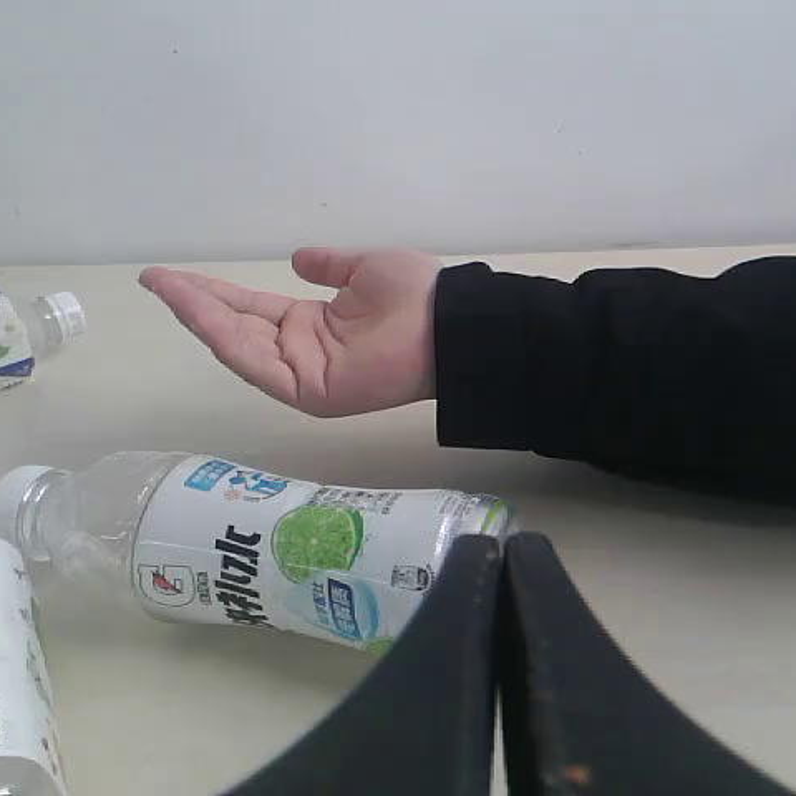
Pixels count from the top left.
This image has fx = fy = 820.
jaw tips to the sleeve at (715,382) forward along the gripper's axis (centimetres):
22
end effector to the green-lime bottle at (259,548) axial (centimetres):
16
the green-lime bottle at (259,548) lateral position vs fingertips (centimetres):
left 9
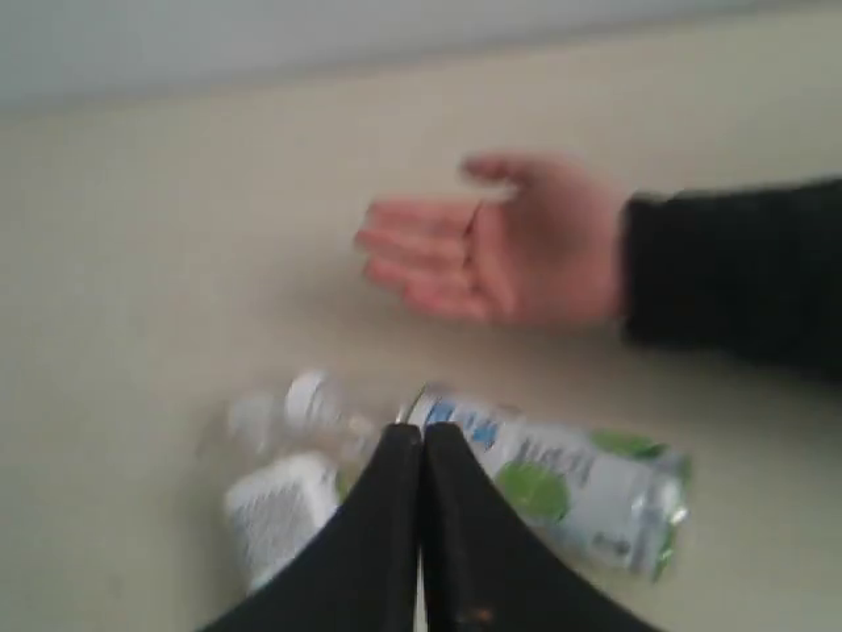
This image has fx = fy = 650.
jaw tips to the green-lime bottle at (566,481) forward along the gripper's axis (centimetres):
17
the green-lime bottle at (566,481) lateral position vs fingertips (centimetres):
right 8
